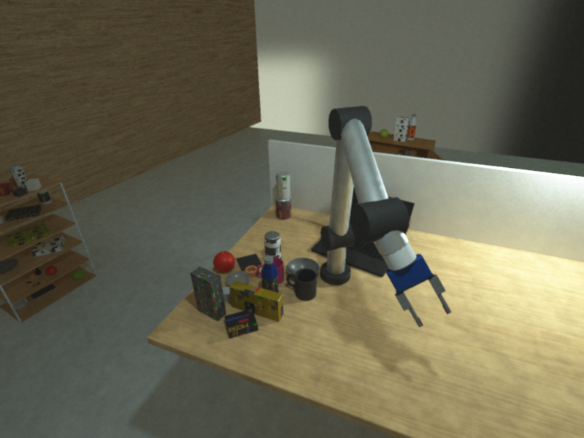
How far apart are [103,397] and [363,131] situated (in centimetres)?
192.3

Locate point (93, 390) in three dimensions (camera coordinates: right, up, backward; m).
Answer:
(-1.082, -0.931, -1.902)

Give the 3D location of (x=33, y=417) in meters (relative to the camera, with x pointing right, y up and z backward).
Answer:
(-1.310, -1.010, -1.776)

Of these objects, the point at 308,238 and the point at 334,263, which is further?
the point at 308,238

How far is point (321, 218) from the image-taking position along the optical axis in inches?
67.49

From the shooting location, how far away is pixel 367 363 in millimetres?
1012

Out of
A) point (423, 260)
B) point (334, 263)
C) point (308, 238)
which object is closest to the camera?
point (423, 260)

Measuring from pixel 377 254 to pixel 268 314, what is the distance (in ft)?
1.785

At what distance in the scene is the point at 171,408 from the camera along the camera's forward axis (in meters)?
1.809

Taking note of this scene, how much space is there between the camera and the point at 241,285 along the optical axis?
1.168m

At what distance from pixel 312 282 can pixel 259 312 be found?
205 millimetres

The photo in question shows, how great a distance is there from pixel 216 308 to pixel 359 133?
0.694 meters

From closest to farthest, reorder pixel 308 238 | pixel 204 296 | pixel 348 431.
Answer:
pixel 204 296 → pixel 308 238 → pixel 348 431

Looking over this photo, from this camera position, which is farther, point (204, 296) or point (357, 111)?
point (204, 296)

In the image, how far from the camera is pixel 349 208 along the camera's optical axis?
1.157m

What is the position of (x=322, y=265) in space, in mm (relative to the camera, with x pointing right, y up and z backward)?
(117, -178, -1346)

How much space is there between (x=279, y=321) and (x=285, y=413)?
90.6cm

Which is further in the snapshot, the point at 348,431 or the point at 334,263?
the point at 348,431

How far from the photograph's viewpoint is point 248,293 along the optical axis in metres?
1.141

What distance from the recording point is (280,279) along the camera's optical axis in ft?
4.273

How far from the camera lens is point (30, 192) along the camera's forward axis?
86.42 inches

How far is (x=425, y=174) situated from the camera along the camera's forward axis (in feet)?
4.818

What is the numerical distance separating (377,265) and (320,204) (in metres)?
0.481
